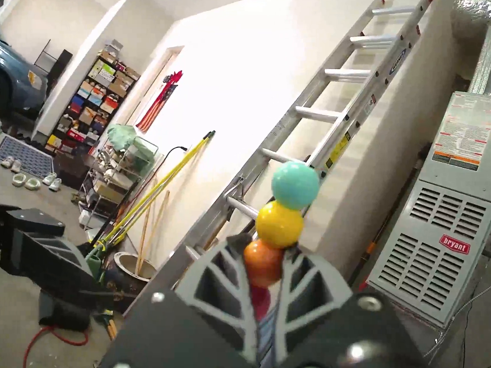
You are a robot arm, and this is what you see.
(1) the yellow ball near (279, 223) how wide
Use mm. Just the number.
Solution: 17
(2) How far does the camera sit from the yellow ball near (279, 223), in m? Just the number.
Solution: 0.096
